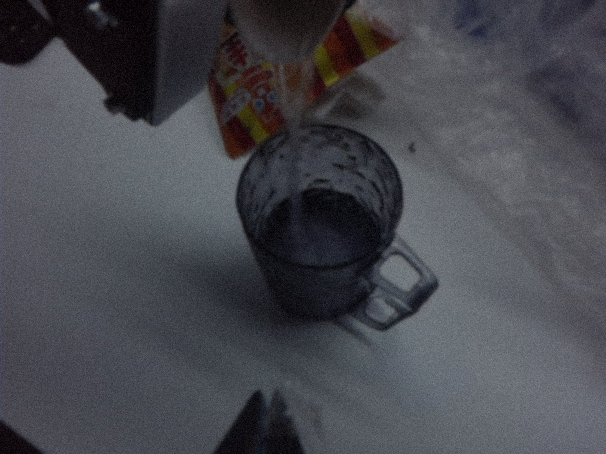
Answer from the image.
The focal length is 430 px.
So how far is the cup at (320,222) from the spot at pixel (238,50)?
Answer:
My estimate is 13.6cm.
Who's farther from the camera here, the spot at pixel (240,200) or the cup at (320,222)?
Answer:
It's the cup at (320,222).
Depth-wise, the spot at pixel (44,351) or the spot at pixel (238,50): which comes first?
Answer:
The spot at pixel (44,351), it seems.
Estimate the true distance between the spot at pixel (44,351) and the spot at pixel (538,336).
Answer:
Roughly 29.6cm in a straight line.
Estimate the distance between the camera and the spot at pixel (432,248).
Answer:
It's roughly 28.5cm from the lens.
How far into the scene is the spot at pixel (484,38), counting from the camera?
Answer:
27.5cm or so.
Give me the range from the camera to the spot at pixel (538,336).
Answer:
The spot at pixel (538,336) sits about 25.9cm away.
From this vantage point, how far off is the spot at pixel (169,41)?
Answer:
Roughly 10.5cm from the viewpoint.
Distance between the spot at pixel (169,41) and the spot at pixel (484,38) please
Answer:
Best guess: 23.5cm.
